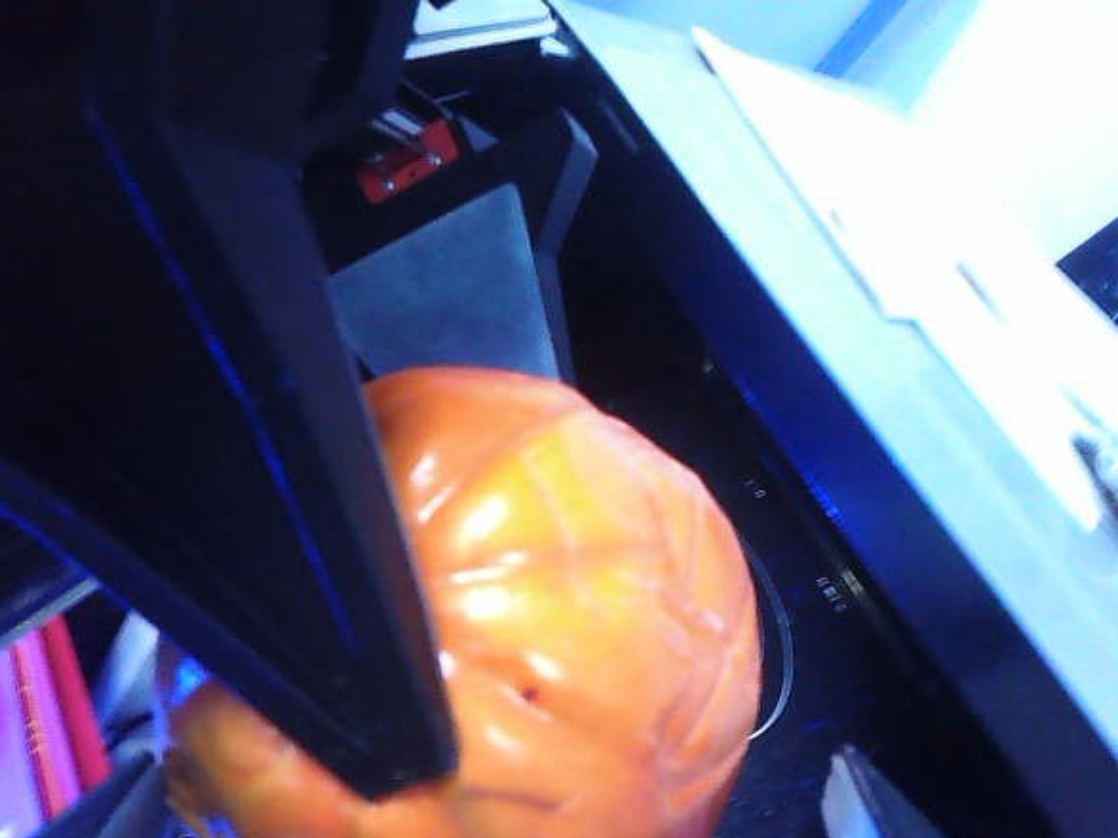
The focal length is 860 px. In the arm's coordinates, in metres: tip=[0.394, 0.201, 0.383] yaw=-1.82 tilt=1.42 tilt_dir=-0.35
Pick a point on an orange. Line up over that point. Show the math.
Orange: at (571, 599)
Where the gripper would land: (500, 759)
Gap right in the picture ≈ -0.005 m, ignoring height (the point only appears right of the landing spot because of the viewpoint)
Gap up in the picture ≈ 0.007 m
Picture right, in the arm's axes = (cos(yaw), sin(yaw)) = (cos(-1.82), sin(-1.82)) = (-0.247, -0.969)
Picture up, in the arm's axes = (-sin(yaw), cos(yaw)) = (0.969, -0.247)
Move = gap right × picture right + gap up × picture up = -0.005 × (-0.247, -0.969) + 0.007 × (0.969, -0.247) = (0.008, 0.003) m
New position = tip + move = (0.394, 0.201) + (0.008, 0.003) = (0.402, 0.204) m
Length of the move = √(0.008² + 0.003²) = 0.009 m
Lined up to begin with (within 0.02 m)? 0.009 < 0.02, so yes
